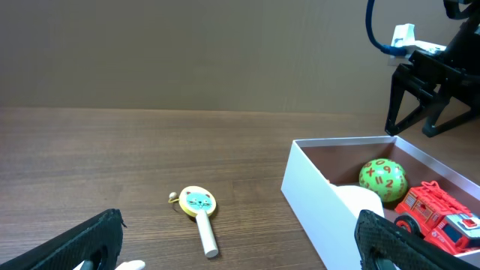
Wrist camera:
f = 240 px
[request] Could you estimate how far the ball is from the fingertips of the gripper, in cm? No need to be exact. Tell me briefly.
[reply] The ball is 34 cm away.
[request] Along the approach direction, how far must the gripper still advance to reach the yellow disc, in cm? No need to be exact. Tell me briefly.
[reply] It's 18 cm.
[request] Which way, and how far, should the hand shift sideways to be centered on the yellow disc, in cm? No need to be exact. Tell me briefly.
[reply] It's 6 cm to the left.
